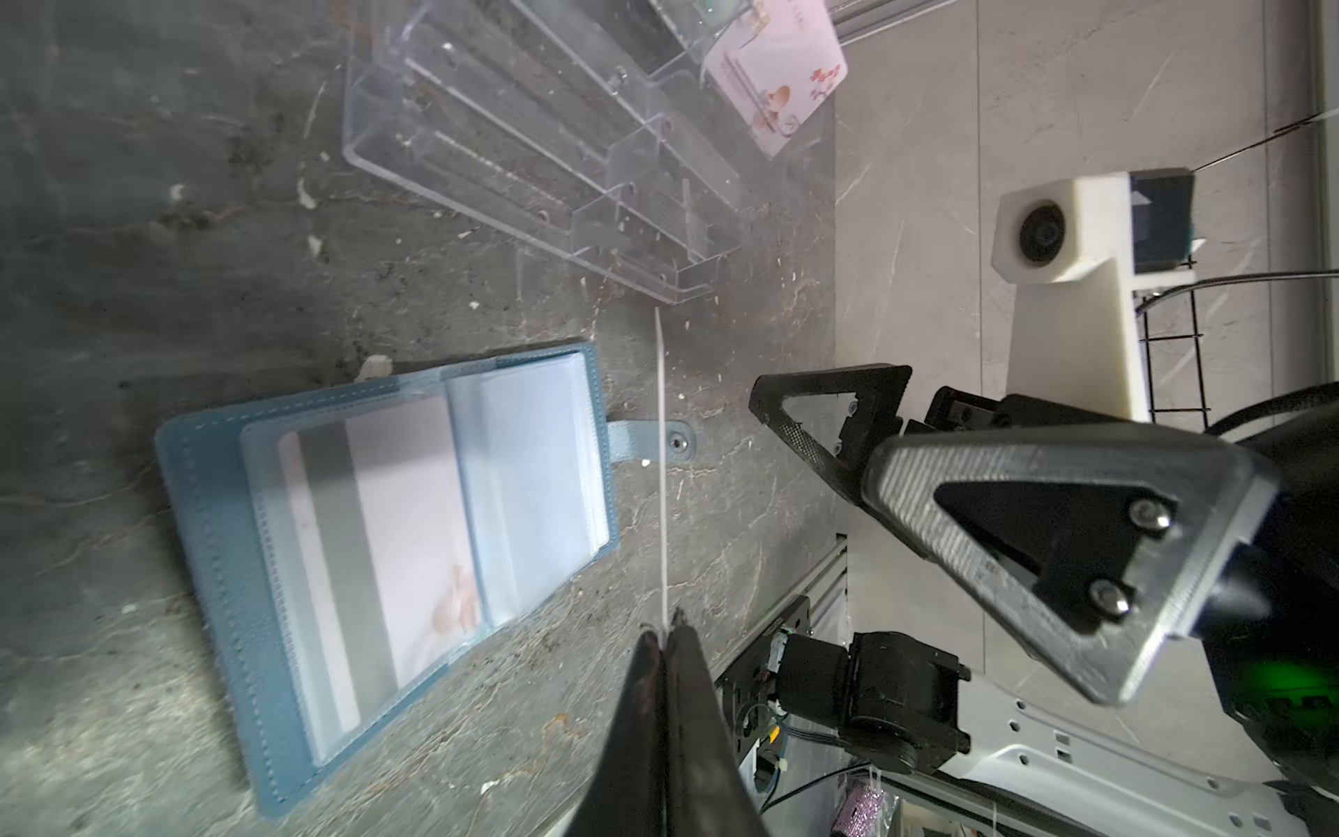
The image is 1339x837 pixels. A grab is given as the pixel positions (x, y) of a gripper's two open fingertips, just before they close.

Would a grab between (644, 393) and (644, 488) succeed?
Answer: Yes

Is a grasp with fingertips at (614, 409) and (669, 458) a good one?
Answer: Yes

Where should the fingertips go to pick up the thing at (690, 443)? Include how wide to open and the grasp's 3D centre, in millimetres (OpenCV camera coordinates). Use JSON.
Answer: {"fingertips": [[643, 392], [644, 488]], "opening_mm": 49, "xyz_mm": [-13, 22, 253]}

